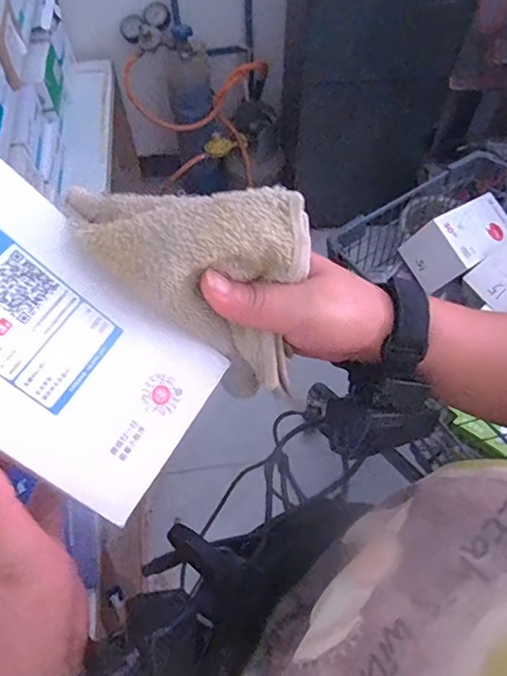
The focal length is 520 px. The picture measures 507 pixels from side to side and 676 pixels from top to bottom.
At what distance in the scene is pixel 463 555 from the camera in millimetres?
230

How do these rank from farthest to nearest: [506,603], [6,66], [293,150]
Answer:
[293,150] → [6,66] → [506,603]

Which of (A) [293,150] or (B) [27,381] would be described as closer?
(B) [27,381]

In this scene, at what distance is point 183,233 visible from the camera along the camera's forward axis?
22.3 centimetres

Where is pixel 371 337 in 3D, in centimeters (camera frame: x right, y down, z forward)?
(6.2, 0.0, 27.7)

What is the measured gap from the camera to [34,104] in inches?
47.68

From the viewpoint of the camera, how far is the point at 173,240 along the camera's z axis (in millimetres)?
223

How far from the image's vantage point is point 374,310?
27.6 cm

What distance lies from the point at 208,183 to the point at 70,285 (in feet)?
5.203

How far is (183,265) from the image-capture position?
22.6 cm

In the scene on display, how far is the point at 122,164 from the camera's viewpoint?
1.898 metres

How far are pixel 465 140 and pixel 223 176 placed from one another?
2.660 ft

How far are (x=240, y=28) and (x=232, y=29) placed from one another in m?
0.023

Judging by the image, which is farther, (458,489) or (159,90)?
(159,90)

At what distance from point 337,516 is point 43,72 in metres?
1.286

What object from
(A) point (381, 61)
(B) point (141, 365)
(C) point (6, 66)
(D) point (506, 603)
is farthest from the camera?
(A) point (381, 61)

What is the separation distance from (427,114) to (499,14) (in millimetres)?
339

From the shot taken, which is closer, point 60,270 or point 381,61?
point 60,270

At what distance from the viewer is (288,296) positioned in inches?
9.76

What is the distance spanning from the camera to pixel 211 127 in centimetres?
161.5

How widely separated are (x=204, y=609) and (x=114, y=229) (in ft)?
0.929

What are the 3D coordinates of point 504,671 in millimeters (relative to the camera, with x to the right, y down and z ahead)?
(86, 115, 180)

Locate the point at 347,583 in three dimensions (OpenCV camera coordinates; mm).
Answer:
(46, 121, 258)
